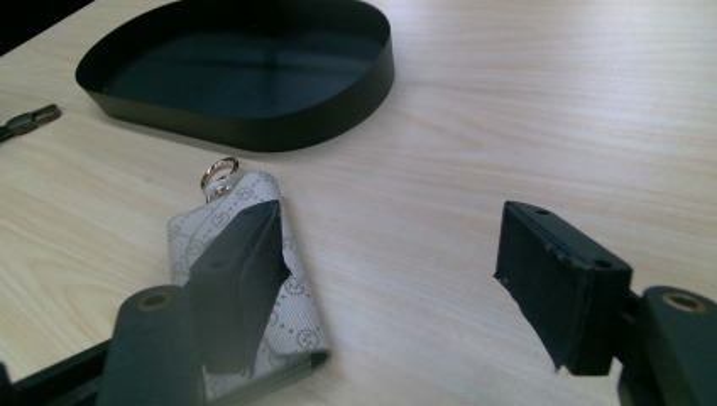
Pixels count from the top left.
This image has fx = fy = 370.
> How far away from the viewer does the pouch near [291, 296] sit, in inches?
5.9 inches
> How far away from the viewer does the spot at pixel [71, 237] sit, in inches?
9.2 inches
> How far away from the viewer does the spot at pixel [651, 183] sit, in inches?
6.9 inches
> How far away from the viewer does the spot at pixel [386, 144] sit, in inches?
9.0 inches
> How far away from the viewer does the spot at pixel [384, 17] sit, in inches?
10.6 inches
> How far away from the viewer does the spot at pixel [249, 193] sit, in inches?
7.5 inches
